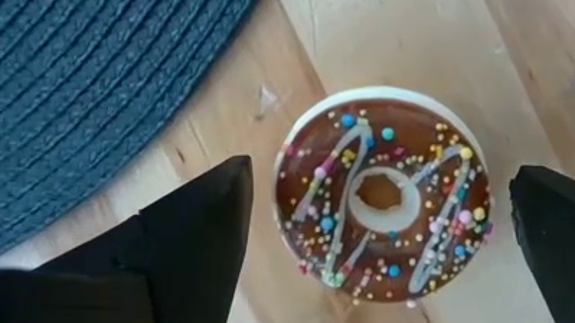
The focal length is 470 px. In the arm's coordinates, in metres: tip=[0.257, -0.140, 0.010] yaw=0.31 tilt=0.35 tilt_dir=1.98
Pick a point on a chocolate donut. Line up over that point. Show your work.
Chocolate donut: at (384, 186)
Where the gripper would land: (387, 179)
Gap right in the image ≈ -0.001 m
Gap up in the image ≈ -0.002 m
Image right, in the arm's axes = (cos(yaw), sin(yaw)) = (cos(0.31), sin(0.31)) = (0.952, 0.305)
Image up, in the arm's axes = (-sin(yaw), cos(yaw)) = (-0.305, 0.952)
Move = gap right · image right + gap up · image up = -0.001 · (0.952, 0.305) + (-0.002) · (-0.305, 0.952) = (0.000, -0.002) m
Goal = tip + move = (0.257, -0.140) + (0.000, -0.002) = (0.257, -0.142) m
Length of the move = √(0.000² + (-0.002)²) = 0.002 m
Lined up before moving (within 0.02 m)? 0.002 < 0.02, so yes
